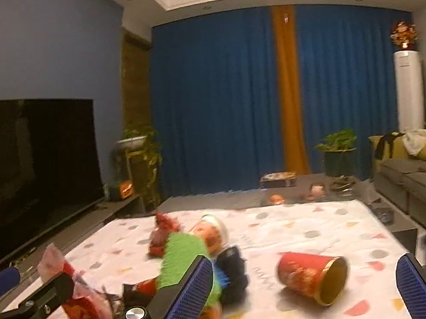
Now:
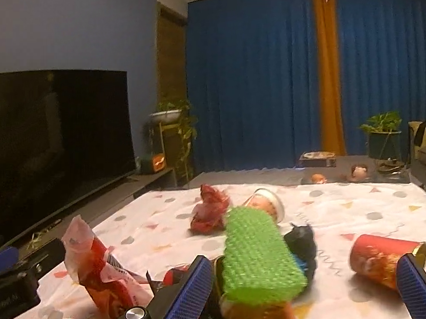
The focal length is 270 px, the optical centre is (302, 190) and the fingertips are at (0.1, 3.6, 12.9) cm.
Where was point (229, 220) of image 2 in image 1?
[167, 244]
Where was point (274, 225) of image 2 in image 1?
[209, 247]
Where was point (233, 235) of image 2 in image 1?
[168, 258]
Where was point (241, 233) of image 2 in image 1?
[174, 256]
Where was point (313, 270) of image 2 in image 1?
[244, 285]
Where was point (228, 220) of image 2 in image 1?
[166, 244]
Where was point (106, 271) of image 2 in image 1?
[76, 290]
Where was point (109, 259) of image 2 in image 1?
[77, 278]
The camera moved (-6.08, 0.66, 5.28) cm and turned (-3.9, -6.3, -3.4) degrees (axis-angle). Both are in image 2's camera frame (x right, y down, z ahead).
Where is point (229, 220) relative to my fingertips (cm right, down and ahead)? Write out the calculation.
Same point in image 1: (167, 244)
Lens distortion: too large to triangulate
Depth ~ 26.2 cm
Right of the camera ~ -7.4 cm
Down from the camera ~ 3.1 cm
Offset = (right, down, depth) - fingertips = (-7.4, 3.1, 26.2) - (0.1, 3.6, 12.9) = (-7.5, -0.5, 13.3) cm
Would the fingertips close on that exact spot? no
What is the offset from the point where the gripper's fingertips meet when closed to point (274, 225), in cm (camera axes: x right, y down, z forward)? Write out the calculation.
Same point in image 1: (209, 247)
Lens distortion: too large to triangulate
Depth ~ 27.6 cm
Right of the camera = (x - centre x) * depth / focal length = (274 - 302) * 27.6 / 270 = -2.9 cm
Down from the camera = (y - centre y) * depth / focal length = (225 - 190) * 27.6 / 270 = 3.6 cm
Offset = (right, down, depth) - fingertips = (-2.9, 3.6, 27.6) - (0.1, 3.6, 12.9) = (-3.0, 0.0, 14.7) cm
Would the fingertips close on that exact spot? no
